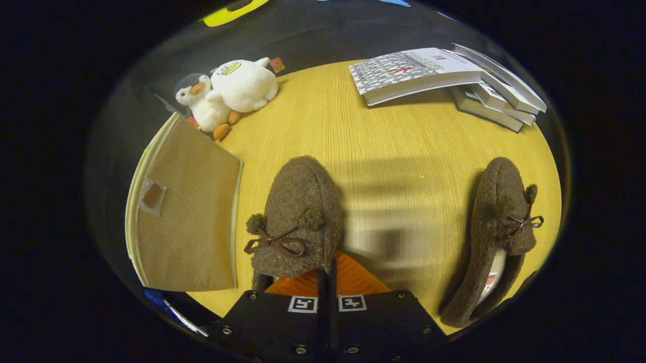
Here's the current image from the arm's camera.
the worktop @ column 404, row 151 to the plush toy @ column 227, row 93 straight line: 39 cm.
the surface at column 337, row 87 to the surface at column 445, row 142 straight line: 26 cm.
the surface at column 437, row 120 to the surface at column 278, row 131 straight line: 29 cm.
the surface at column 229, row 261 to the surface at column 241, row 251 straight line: 3 cm.
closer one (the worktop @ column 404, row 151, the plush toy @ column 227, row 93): The worktop.
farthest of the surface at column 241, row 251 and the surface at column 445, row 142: The surface at column 241, row 251.
